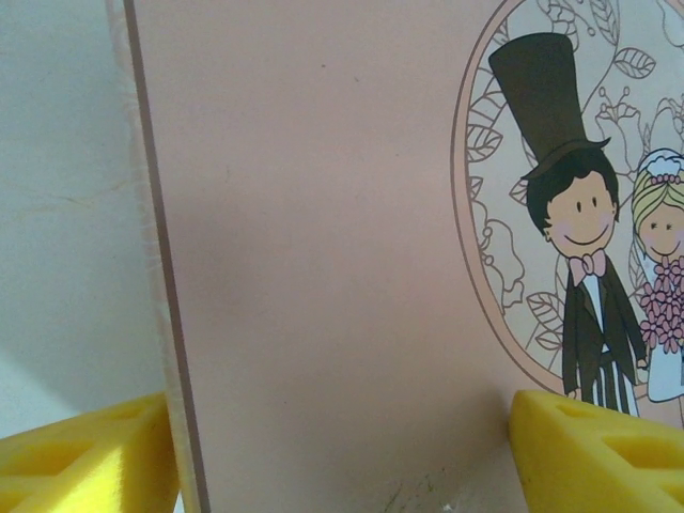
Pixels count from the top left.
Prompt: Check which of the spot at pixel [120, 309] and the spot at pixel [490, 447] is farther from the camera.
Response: the spot at pixel [120, 309]

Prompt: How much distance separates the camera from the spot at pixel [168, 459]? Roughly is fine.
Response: 8 cm

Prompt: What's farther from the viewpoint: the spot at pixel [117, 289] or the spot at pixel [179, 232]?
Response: the spot at pixel [117, 289]

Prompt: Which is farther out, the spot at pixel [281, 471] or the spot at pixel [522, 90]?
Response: the spot at pixel [522, 90]

